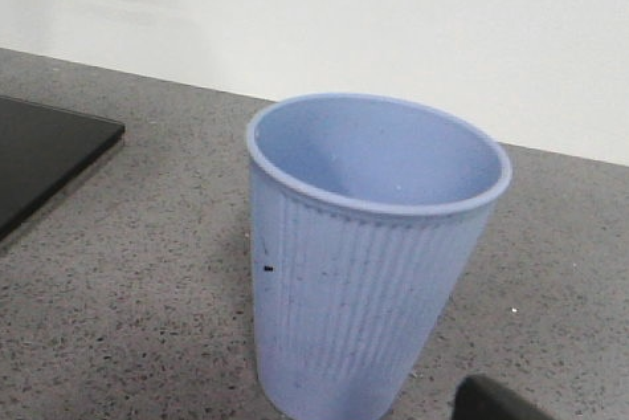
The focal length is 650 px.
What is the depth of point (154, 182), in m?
0.399
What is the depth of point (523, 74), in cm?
44.5
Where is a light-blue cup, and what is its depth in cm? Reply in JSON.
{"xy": [376, 262], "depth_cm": 18.3}
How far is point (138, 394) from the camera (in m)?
0.256
